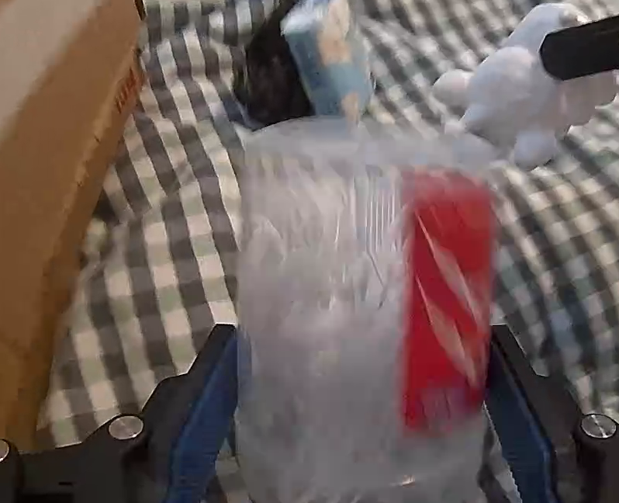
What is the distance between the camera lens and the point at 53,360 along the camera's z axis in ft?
0.523

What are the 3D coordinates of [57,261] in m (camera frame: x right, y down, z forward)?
(-0.096, 0.006, 0.164)

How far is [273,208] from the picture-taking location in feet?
0.342

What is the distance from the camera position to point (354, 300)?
0.317 ft

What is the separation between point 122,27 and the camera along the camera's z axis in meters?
0.193

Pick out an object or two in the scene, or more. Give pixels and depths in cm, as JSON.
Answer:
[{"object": "jar", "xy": [363, 333], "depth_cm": 9.6}]

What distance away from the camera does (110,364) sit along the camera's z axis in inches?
6.48

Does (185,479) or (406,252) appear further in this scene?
(406,252)

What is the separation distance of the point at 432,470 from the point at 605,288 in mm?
152

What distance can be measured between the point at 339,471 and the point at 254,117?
206 mm

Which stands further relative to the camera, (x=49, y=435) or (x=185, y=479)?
(x=49, y=435)

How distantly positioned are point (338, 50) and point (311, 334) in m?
0.173

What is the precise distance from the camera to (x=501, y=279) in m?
0.202

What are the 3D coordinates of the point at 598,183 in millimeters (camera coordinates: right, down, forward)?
(152, -34, 218)

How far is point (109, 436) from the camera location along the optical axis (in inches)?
2.94

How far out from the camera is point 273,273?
0.339 ft

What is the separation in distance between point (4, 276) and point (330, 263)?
97mm

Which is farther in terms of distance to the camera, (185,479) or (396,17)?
(396,17)
